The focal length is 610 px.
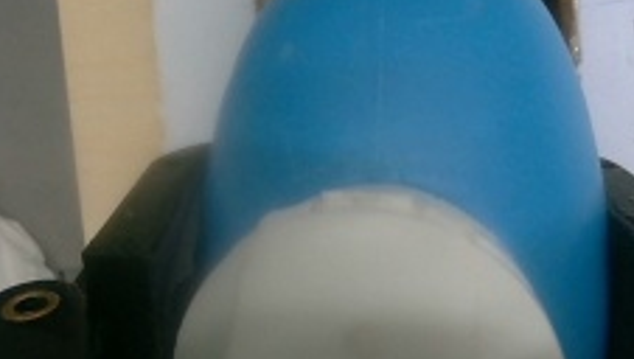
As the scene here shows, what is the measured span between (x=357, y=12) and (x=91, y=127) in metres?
0.39

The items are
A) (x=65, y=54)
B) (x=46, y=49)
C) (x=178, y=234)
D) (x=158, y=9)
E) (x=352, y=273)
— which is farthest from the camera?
(x=46, y=49)

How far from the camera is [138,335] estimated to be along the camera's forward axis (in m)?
0.07

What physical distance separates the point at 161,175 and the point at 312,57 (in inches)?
1.25

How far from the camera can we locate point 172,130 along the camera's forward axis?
40.7cm

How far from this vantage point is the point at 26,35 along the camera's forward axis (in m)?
1.18

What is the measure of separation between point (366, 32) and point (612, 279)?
0.05 m

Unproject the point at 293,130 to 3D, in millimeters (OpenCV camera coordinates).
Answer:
(-3, -6, 77)

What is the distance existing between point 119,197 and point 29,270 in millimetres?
897

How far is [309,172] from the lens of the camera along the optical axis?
0.07m

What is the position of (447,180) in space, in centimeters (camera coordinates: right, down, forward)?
(1.5, 0.0, 7.2)

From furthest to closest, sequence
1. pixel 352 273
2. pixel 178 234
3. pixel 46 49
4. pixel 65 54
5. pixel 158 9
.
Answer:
pixel 46 49, pixel 65 54, pixel 158 9, pixel 178 234, pixel 352 273

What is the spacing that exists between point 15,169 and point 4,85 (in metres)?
0.17

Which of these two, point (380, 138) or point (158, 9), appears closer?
point (380, 138)

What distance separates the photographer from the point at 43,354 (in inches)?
2.50

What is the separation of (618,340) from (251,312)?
0.05 m

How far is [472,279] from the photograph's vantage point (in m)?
0.06

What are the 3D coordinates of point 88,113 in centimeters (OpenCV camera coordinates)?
(-16.3, -4.7, 43.3)

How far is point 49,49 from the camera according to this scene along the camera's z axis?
1169 millimetres

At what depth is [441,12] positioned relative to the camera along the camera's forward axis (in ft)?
0.27

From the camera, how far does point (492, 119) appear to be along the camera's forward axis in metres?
0.08

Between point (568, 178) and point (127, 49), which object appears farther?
point (127, 49)

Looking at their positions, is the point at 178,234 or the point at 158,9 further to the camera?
the point at 158,9
